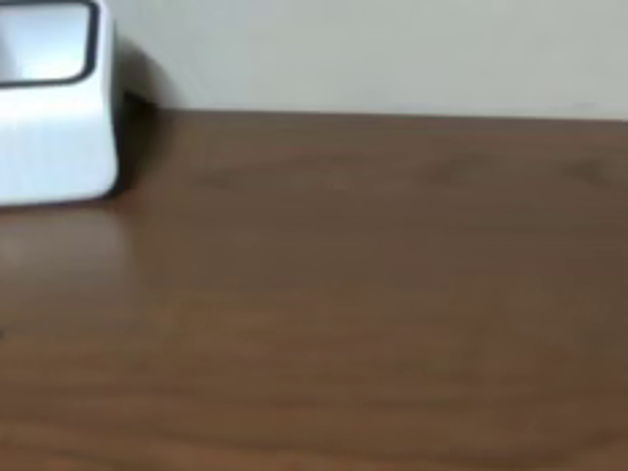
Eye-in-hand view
Compared with the point at (x=161, y=136), is the point at (x=101, y=445) farther from the camera?
=> No
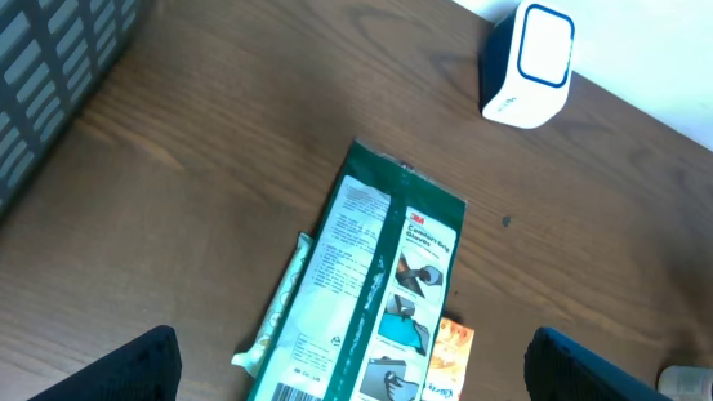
Compared with the point at (x=597, y=262), is the point at (x=353, y=257) farther from the camera?
=> No
